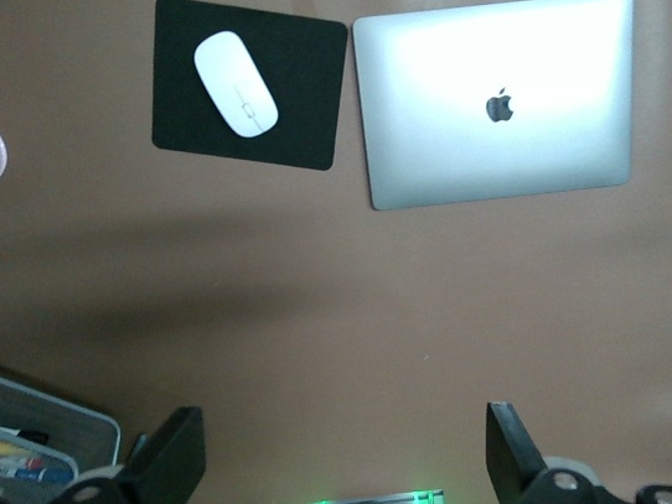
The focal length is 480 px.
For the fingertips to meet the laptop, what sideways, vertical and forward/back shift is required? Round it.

Right by 14 cm, up by 18 cm, forward by 39 cm.

